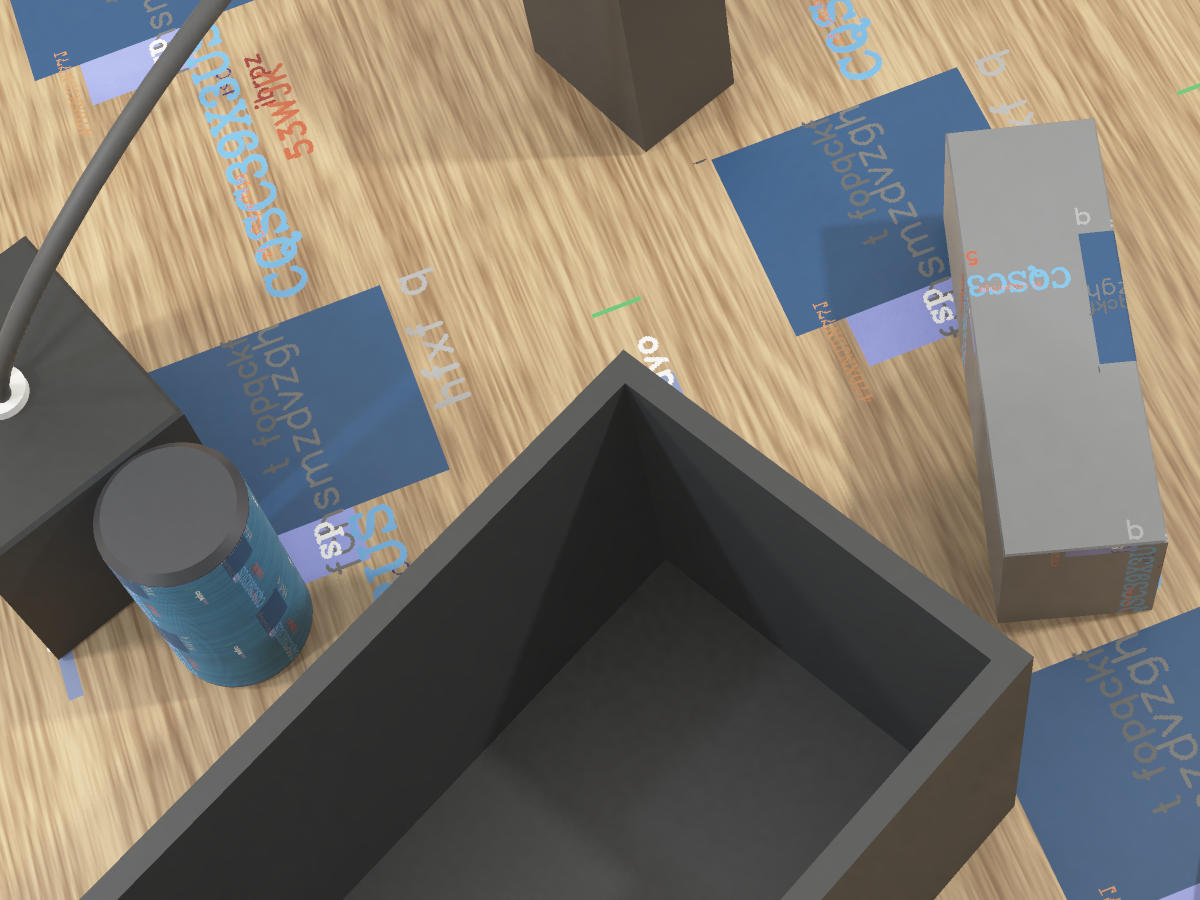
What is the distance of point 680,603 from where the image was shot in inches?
40.22

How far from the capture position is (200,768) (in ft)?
3.336

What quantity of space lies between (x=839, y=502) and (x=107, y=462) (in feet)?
1.070

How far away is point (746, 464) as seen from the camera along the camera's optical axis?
862 mm

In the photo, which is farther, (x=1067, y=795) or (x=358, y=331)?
(x=358, y=331)

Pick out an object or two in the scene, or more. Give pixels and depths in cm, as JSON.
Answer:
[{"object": "can", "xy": [203, 563], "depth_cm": 92.6}]

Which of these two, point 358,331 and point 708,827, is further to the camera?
point 358,331

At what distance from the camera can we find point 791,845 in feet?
3.167

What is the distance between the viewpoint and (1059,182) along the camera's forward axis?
3.333 feet

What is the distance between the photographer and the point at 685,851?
3.181ft

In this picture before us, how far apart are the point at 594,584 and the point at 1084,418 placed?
22.0 centimetres

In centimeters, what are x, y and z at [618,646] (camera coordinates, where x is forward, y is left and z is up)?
(101.6, -0.8, -8.7)

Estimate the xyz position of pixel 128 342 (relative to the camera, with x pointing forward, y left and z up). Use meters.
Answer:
(1.123, 0.232, 0.053)

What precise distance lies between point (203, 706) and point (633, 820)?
205 millimetres

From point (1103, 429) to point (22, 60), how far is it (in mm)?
610

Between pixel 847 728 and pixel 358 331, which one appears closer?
pixel 847 728

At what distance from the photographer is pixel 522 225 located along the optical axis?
112.7 cm

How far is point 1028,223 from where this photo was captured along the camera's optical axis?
1.008 meters
